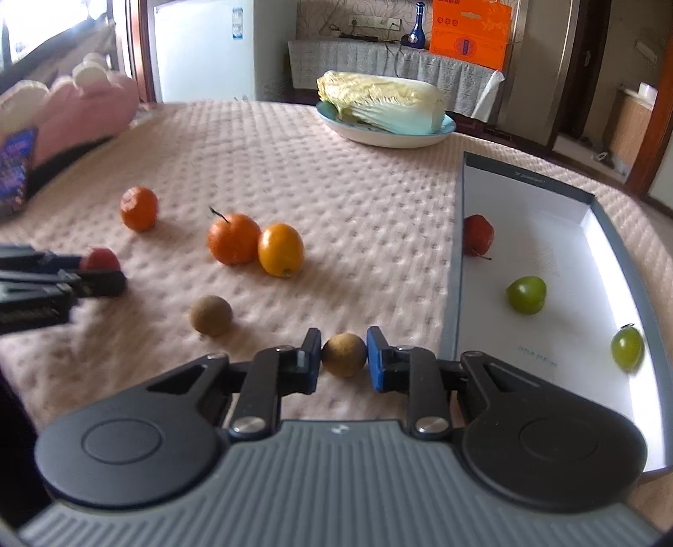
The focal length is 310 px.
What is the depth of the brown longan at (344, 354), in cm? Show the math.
Physical size: about 2.0 cm
Opposite edges: (344, 332), (344, 378)
Apparent size = 378 - 332 = 46 px
Distance = focal length * physical size / apparent size = 310 * 2.0 / 46 = 13.5 cm
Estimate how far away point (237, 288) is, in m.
0.204
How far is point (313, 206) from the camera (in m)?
0.280
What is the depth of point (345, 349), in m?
0.125
